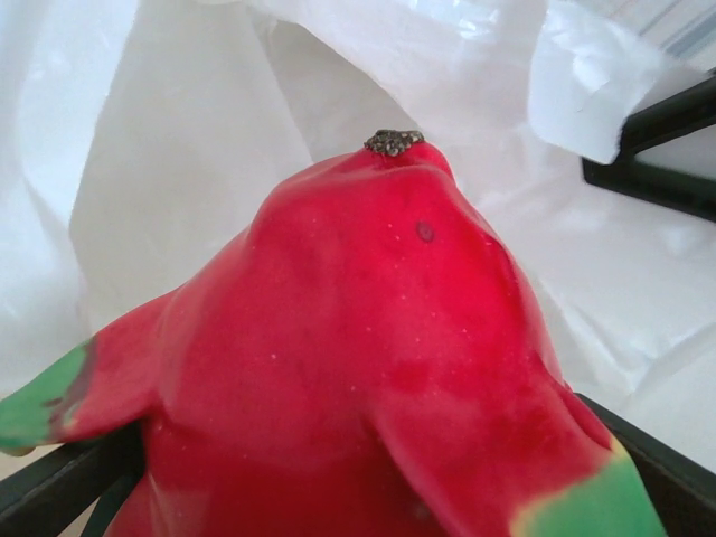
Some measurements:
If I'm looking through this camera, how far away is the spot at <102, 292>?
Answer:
That's 25.5 cm.
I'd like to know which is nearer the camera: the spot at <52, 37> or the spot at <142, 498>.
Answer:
The spot at <142, 498> is closer to the camera.
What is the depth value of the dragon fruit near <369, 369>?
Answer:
It's roughly 6.0 cm from the lens.
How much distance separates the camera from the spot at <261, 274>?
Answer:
The camera is 7.0 cm from the spot at <261, 274>.
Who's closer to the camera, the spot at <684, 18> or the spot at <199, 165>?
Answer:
The spot at <199, 165> is closest.
